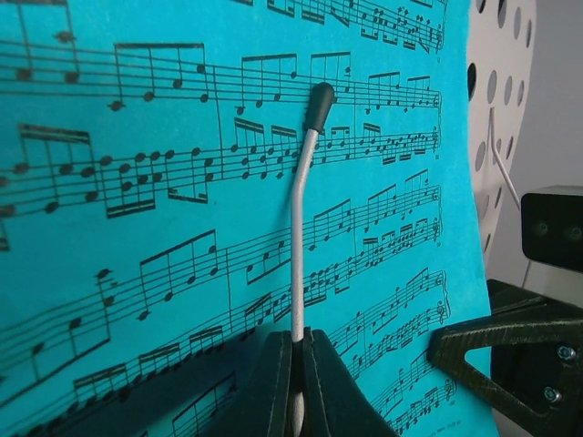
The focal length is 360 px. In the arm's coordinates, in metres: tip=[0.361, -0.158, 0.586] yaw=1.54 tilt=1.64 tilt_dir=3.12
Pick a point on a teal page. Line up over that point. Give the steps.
Teal page: pixel (152, 131)
Spot straight below the gripper: (297, 351)
Error right in the picture ≈ -0.037 m
Error up in the picture ≈ -0.010 m (as if seen from straight overhead; perspective puts the point's pixel above the landing spot)
Picture right, in the arm's axes = (cos(yaw), sin(yaw)) = (cos(1.54), sin(1.54)) = (0.031, 1.000)
Picture up, in the arm's axes = (-sin(yaw), cos(yaw)) = (-1.000, 0.031)
Move = error right · picture right + error up · picture up = -0.037 · (0.031, 1.000) + (-0.010) · (-1.000, 0.031) = (0.009, -0.037) m
Goal = tip + move = (0.361, -0.158) + (0.009, -0.037) = (0.370, -0.195) m
Length of the move = √(0.009² + (-0.037)²) = 0.038 m
Lined up before moving (within 0.02 m)? 0.038 ≥ 0.02, so no
